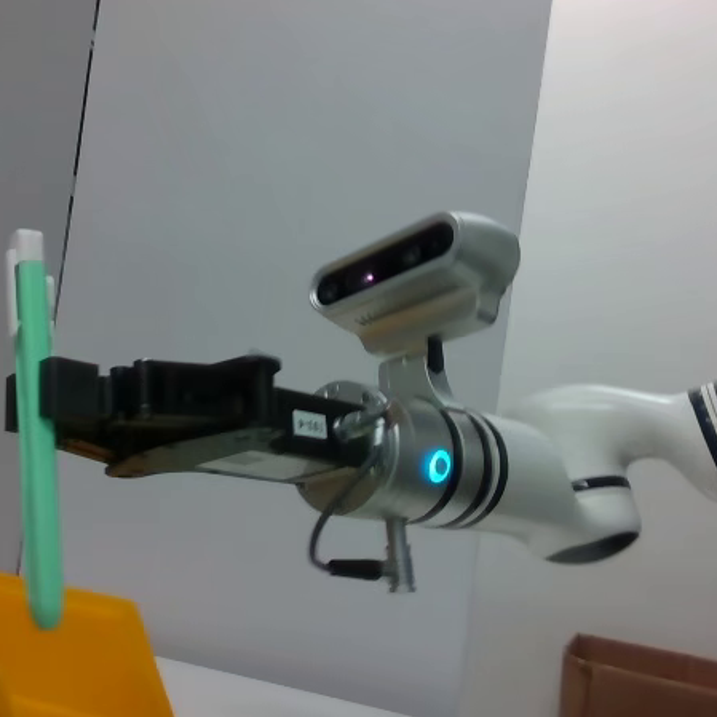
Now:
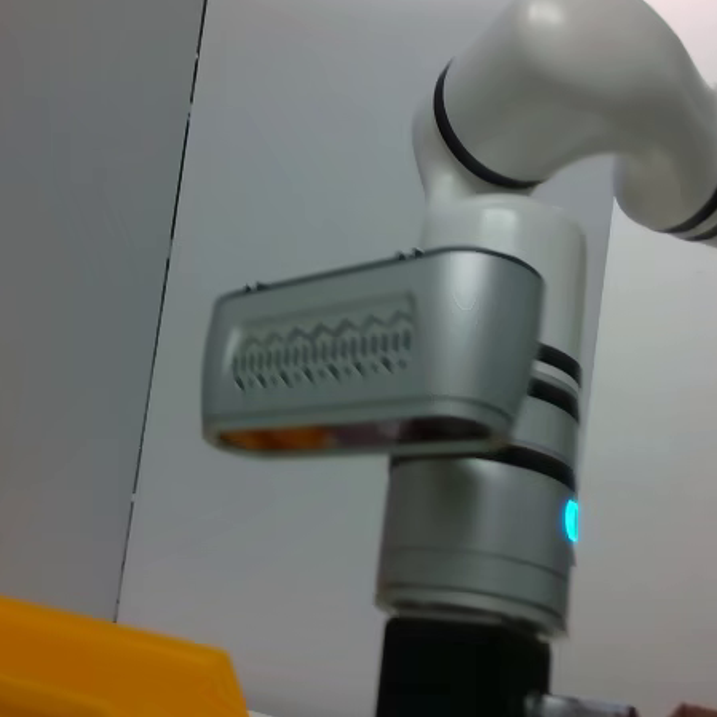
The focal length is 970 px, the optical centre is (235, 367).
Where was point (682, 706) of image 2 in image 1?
[577, 636]
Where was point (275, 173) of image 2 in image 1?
[186, 97]
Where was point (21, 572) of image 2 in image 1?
out of view
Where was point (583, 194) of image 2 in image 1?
[503, 125]
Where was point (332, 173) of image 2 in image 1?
[247, 98]
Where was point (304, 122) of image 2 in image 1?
[217, 42]
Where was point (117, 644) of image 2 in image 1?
[15, 596]
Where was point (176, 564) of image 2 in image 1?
[82, 509]
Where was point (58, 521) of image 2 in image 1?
out of view
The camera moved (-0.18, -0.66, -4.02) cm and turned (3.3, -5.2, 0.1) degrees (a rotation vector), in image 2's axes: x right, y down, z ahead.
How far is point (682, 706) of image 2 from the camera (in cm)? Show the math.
In image 1: (577, 636)
Lens distortion: small
With the camera's turn undone = (577, 636) rotated by (-3.3, 5.2, -0.1) degrees = (688, 708)
Disparity in x = 688 - 682 = 6 px, too small to triangulate
Depth by eye ~ 236.3 cm
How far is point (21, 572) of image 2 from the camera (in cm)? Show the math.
In image 1: out of view, so can't triangulate
Depth by eye ~ 77.8 cm
